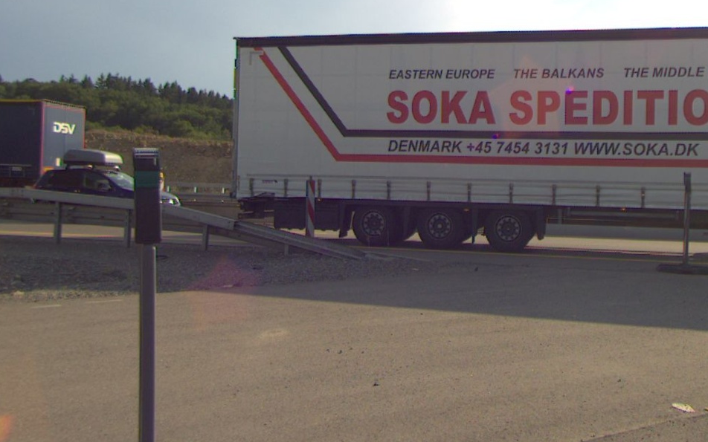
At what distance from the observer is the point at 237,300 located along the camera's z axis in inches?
303

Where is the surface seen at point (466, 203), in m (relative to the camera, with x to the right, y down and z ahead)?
(2.21, -0.32, 14.12)

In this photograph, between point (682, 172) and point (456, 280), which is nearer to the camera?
point (456, 280)

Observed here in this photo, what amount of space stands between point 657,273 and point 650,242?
5256mm

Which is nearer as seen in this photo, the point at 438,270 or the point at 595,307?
the point at 595,307

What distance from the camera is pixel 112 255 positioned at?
36.3ft

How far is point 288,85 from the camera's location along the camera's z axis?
14.6 meters

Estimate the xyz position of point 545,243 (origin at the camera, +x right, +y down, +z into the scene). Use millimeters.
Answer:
(3741, 419, 14033)

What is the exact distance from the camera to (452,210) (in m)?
14.2

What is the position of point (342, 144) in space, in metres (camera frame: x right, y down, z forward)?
(-0.20, -1.45, 14.39)

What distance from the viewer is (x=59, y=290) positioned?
8.49 m

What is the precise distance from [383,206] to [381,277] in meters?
6.84

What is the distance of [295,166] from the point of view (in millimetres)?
14745

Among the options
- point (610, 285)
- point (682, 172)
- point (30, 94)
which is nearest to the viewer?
point (610, 285)

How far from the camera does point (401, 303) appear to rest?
7648mm

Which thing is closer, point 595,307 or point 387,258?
point 595,307

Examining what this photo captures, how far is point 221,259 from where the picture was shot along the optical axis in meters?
10.8

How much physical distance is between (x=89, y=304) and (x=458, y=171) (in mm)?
8030

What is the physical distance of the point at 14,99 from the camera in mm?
28633

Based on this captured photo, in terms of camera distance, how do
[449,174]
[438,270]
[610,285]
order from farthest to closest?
[449,174] > [438,270] > [610,285]

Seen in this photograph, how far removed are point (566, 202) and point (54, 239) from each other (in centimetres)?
898

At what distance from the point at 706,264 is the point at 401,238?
5.80 m

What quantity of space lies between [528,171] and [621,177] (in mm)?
1674
